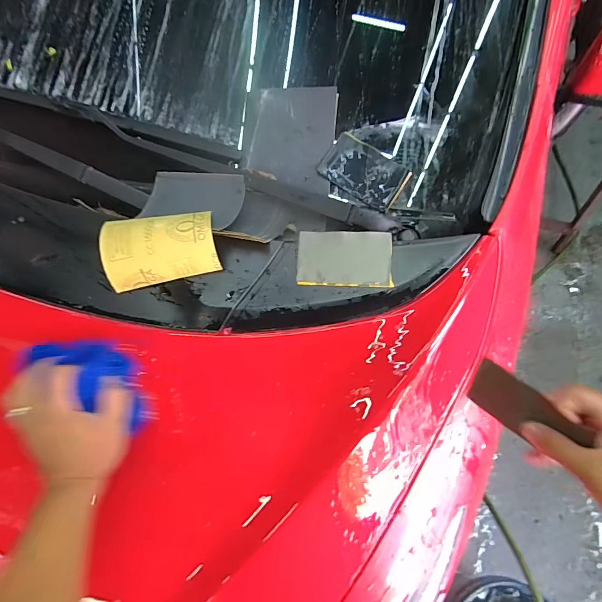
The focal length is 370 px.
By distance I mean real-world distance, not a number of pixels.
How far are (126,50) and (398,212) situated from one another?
52.6 centimetres

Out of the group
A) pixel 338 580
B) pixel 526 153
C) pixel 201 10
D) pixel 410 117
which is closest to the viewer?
pixel 338 580

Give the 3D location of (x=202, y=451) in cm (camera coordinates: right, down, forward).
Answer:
(-11.5, 17.5, 43.1)

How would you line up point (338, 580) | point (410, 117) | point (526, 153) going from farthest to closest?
point (410, 117), point (526, 153), point (338, 580)

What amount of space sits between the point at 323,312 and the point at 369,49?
1.308 feet

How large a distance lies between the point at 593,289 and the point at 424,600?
1.639 meters

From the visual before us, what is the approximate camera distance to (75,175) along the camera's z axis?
566 mm

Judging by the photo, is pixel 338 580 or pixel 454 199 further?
pixel 454 199

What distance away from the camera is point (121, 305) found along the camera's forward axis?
47.8 cm

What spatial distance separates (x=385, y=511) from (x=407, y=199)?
40.8 centimetres

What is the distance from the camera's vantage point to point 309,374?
450mm

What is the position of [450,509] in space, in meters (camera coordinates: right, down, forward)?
(0.193, 0.270, 0.479)

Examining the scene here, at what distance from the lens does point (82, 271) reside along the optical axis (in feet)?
1.634

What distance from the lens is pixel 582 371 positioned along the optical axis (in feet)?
4.564

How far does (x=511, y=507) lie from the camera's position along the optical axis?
1174 millimetres

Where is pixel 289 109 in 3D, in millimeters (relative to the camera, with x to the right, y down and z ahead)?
(-16, -282, 543)

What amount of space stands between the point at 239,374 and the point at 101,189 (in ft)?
1.182

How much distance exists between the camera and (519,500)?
1.172 meters

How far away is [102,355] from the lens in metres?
0.435

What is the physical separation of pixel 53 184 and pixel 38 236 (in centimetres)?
11.7

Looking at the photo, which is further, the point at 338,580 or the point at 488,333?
the point at 488,333

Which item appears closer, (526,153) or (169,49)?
(526,153)

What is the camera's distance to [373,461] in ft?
1.419
